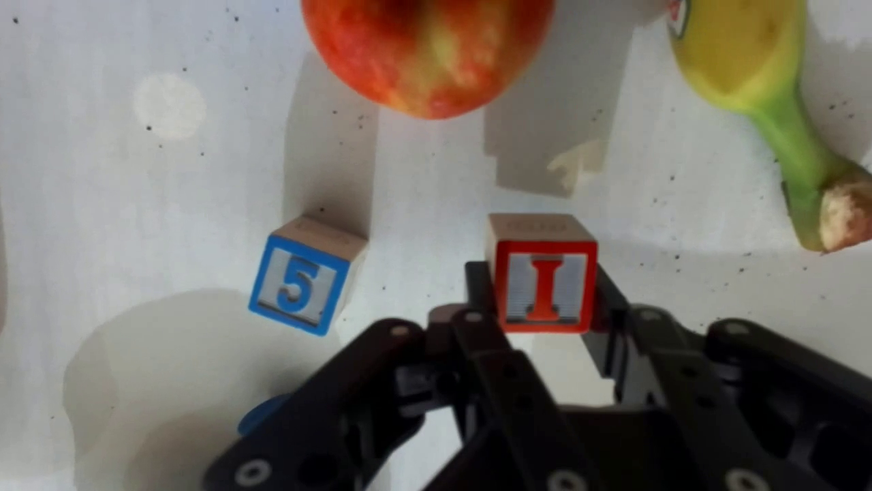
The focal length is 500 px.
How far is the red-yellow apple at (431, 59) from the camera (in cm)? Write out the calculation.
Physical span ≈ 5.5 cm
Opposite edges: (324, 59), (531, 59)
Span in the image = 531 − 324 = 207 px
Depth = focal length × physical span / span in the image = 500 × 5.5 / 207 = 13.3 cm
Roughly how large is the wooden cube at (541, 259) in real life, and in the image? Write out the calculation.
Physical span ≈ 3.8 cm
Opposite edges: (540, 331), (542, 214)
Span in the image = √((542 − 540)² + (331 − 214)²) = 117 px
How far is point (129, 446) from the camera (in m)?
0.23
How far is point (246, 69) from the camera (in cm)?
18.3
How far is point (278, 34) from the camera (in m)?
0.18
